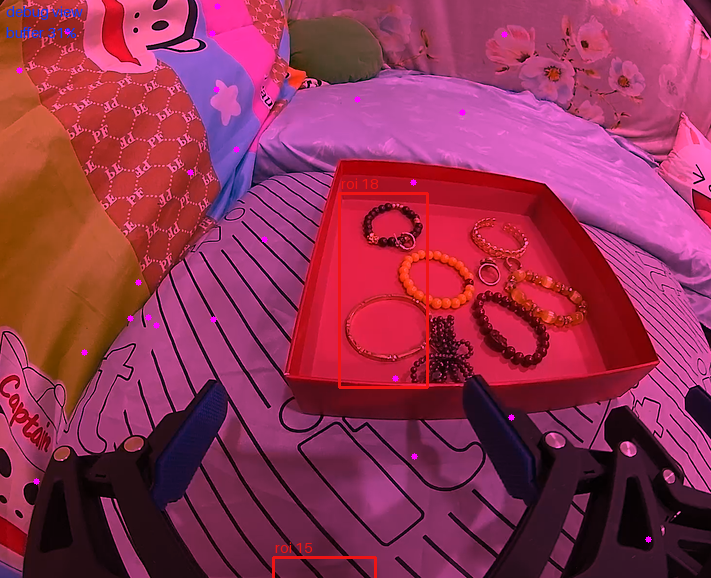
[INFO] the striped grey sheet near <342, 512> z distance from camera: 12.3cm
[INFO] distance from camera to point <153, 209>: 21.5cm
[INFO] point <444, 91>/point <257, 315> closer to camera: Point <257, 315>
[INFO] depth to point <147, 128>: 20.7cm
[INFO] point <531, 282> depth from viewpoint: 23.6cm
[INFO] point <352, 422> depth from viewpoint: 15.9cm
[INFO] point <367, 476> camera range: 13.7cm
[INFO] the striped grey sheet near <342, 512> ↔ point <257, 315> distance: 14.6cm
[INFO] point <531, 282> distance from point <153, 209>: 34.5cm
